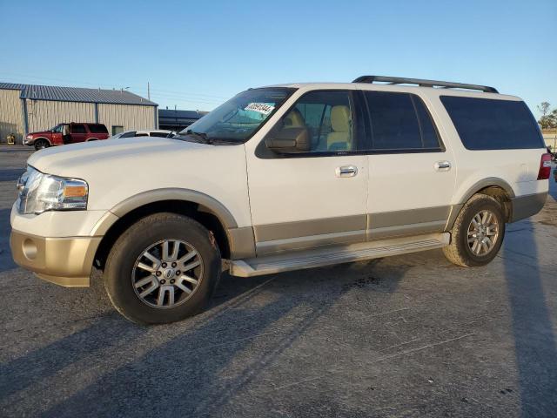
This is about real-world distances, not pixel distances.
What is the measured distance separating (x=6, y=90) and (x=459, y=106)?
4455 cm

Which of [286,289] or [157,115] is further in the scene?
[157,115]

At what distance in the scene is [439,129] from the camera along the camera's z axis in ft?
15.1

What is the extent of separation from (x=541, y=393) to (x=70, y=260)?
10.1ft

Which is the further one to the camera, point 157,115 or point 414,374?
point 157,115

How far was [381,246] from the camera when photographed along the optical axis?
4305 millimetres

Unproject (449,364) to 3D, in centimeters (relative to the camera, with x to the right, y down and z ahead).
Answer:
(109, 99, 282)

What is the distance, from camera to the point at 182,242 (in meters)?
3.34

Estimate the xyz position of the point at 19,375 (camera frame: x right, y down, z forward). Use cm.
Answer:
(-152, 98, 260)

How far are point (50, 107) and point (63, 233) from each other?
141 ft

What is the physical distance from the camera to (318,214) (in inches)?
152

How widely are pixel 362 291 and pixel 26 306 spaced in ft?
9.52

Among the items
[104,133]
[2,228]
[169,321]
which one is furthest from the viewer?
[104,133]

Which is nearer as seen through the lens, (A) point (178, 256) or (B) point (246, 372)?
(B) point (246, 372)

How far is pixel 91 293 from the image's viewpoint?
391cm

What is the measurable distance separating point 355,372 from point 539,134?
434 cm

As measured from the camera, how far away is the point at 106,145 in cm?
356

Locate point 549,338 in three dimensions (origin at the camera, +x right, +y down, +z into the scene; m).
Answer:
(1.99, 0.95, 3.24)

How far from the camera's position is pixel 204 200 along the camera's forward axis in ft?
11.1

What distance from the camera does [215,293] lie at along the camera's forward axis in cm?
402

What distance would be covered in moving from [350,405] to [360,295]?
171cm

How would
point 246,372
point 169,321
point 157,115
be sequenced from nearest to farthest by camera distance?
1. point 246,372
2. point 169,321
3. point 157,115

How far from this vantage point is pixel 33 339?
121 inches
